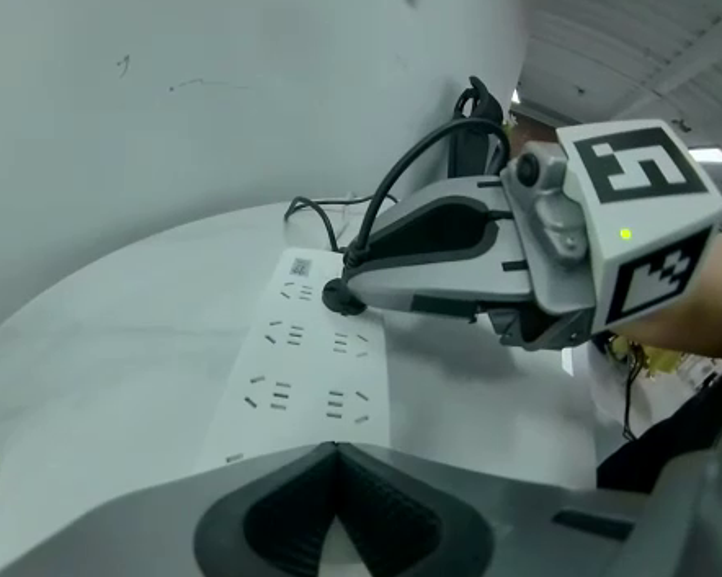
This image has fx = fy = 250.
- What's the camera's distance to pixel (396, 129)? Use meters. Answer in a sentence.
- Along the camera's viewing axis, pixel (396, 129) is 0.647 m out.
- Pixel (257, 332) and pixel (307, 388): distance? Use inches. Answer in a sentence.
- The Euclidean distance from pixel (257, 332) to pixel (307, 388) measures 2.0 in.
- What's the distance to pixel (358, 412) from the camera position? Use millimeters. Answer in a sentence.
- Pixel (358, 412) lies at roughly 119 mm from the camera.
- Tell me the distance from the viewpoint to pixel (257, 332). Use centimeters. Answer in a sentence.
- From the viewpoint of this photo, pixel (257, 332) is 14.4 cm away.
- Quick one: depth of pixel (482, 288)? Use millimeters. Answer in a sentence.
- In this image, the depth of pixel (482, 288) is roughly 117 mm.
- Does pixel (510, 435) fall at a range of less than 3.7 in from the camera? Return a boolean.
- false
